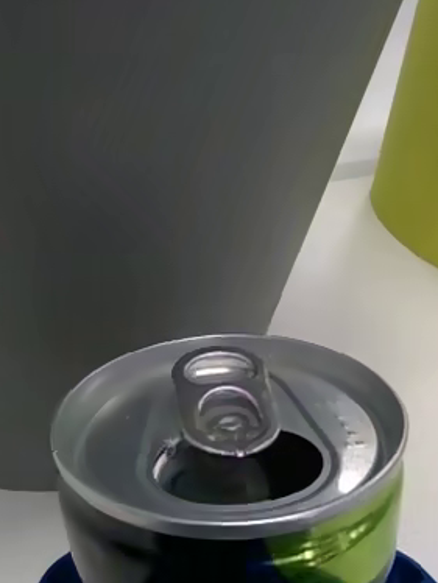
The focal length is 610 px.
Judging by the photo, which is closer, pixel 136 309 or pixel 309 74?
pixel 309 74

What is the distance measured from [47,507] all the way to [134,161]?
0.391 ft

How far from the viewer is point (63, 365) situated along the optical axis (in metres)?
0.161

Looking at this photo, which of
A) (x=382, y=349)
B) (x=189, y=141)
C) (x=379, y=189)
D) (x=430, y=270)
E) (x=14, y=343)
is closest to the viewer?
(x=189, y=141)

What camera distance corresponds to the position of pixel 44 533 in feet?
0.599

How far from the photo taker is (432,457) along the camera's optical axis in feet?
0.754

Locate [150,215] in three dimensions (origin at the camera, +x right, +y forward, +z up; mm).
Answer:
(-15, 139, 16)

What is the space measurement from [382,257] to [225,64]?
0.241 metres

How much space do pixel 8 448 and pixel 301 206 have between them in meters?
0.111

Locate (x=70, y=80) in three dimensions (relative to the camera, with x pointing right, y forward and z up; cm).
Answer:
(-2.6, 11.4, 3.7)

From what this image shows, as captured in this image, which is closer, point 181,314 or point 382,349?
point 181,314

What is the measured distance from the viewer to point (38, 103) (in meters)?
0.116

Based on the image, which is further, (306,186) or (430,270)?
(430,270)

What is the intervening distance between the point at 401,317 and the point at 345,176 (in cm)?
14.6

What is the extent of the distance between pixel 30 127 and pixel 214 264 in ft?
0.187

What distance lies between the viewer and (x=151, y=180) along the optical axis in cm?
13.3

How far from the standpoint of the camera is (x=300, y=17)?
0.124m

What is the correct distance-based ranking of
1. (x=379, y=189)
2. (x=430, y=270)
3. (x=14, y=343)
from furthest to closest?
(x=379, y=189) → (x=430, y=270) → (x=14, y=343)

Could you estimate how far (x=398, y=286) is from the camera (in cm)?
32.5

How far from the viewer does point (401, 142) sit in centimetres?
35.0

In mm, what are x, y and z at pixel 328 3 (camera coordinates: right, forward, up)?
(22, 126, 56)

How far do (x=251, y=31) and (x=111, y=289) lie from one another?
0.065 meters

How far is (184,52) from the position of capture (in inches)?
4.62
